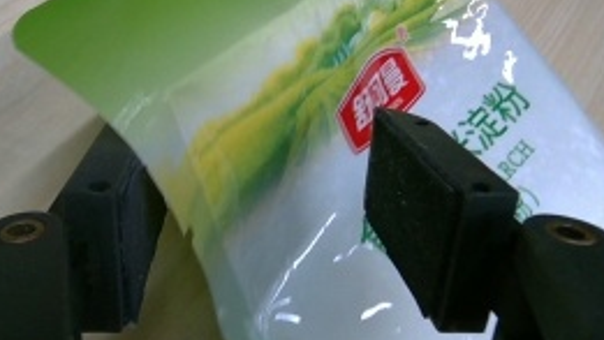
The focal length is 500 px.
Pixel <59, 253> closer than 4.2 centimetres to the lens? No.
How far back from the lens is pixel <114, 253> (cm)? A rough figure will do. I'd estimate 8 centimetres.
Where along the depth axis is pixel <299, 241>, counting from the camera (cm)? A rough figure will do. I'd say 13 centimetres.
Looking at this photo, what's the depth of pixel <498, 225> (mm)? The depth is 82 millimetres.
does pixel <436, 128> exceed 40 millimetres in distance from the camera Yes.
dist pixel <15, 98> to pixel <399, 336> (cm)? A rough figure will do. Approximately 12 centimetres.
